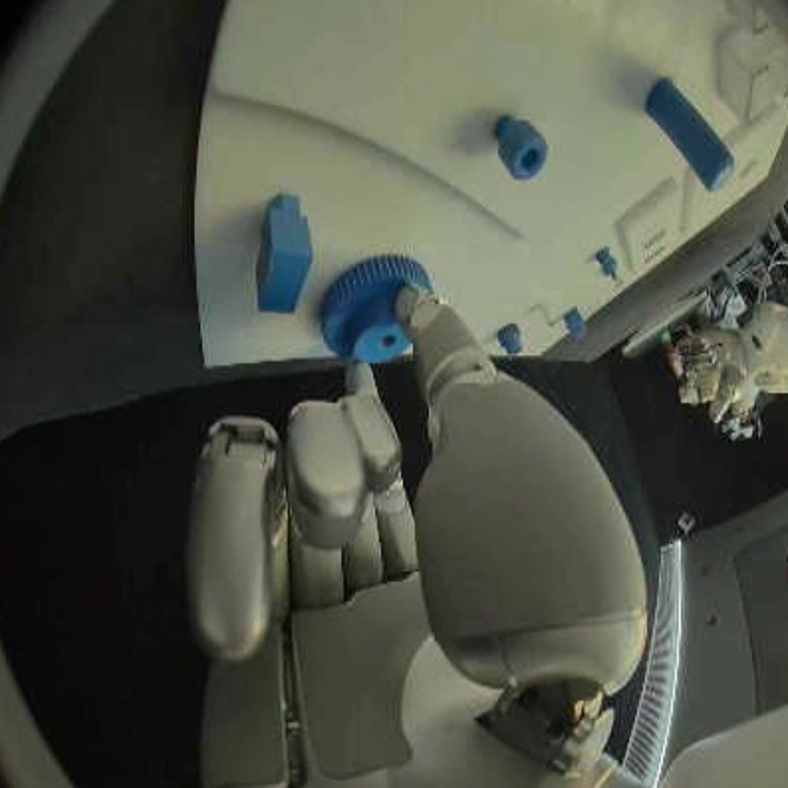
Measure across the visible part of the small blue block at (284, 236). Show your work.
True span ~ 3.2 cm
Edge pixels: (284, 195), (284, 312)
Span in the image = 312 - 195 = 117 px
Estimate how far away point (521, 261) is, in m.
0.152
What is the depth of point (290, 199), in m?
0.069
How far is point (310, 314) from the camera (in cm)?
12.5
